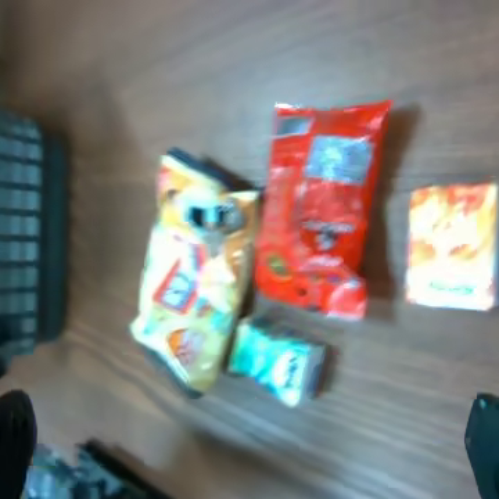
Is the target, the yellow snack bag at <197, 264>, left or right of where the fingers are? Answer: left
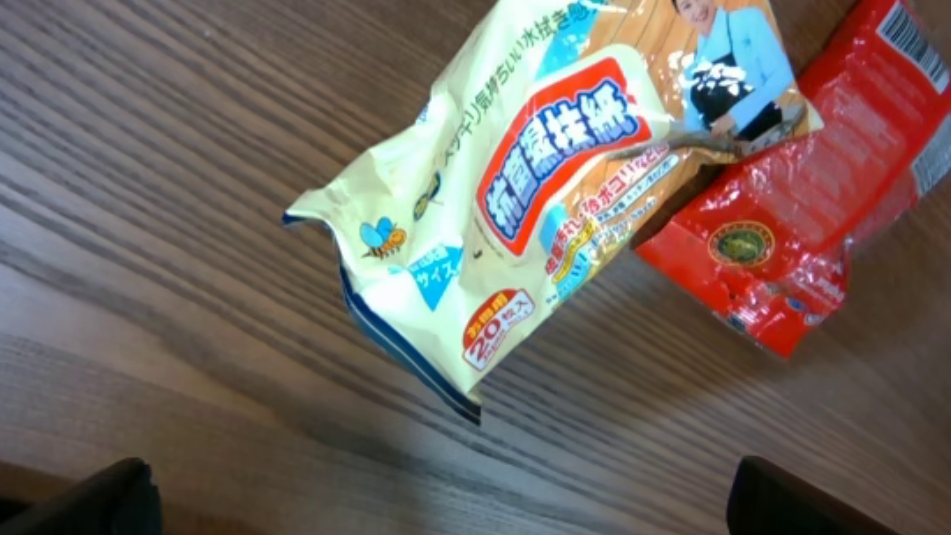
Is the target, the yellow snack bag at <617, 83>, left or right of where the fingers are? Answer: right
